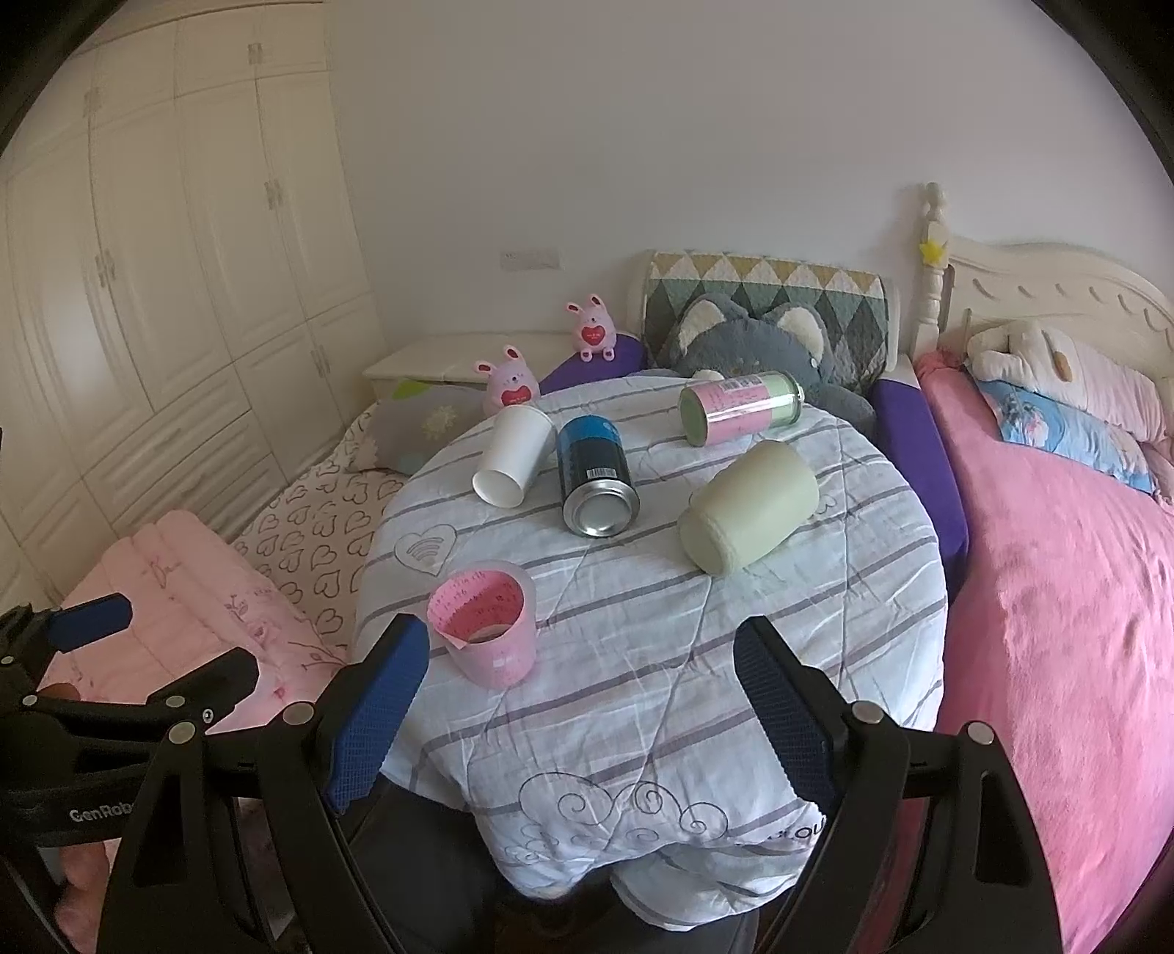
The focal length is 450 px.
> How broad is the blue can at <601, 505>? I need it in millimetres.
58 millimetres
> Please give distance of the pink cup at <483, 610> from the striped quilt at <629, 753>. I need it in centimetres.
14.1 centimetres
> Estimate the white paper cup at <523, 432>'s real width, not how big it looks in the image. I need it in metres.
0.052 metres
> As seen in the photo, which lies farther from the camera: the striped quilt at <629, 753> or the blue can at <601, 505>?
The blue can
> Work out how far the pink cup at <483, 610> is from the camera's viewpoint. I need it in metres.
0.311 metres
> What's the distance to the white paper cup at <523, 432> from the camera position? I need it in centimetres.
43.4 centimetres
